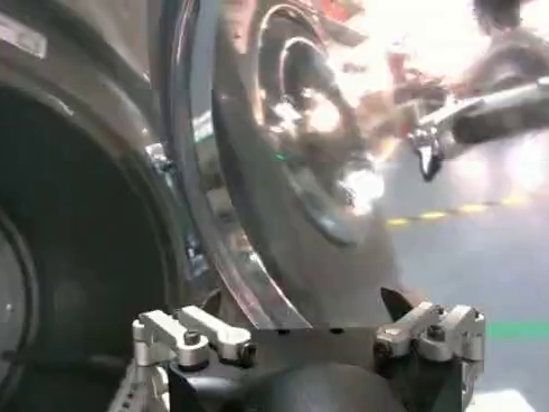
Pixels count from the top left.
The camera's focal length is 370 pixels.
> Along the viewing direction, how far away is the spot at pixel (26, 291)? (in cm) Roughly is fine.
About 89 centimeters
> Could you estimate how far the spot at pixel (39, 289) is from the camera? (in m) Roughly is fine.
About 0.88 meters
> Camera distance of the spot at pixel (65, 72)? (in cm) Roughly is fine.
About 38 centimeters
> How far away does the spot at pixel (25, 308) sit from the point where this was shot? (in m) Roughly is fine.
About 0.88 meters
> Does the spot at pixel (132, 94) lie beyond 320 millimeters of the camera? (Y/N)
Y
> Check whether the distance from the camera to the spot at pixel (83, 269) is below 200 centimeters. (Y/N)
Y
